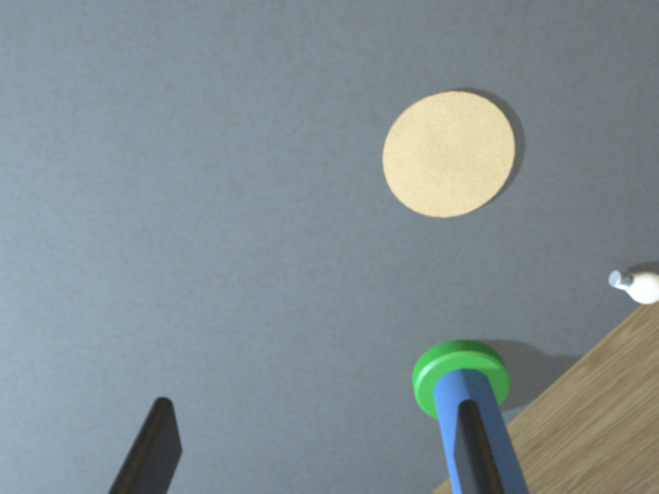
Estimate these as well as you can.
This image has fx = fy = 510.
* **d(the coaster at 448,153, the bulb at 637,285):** 197 millimetres.
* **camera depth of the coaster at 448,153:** 393 millimetres.
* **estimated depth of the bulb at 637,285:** 424 millimetres.
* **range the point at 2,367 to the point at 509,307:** 496 millimetres.
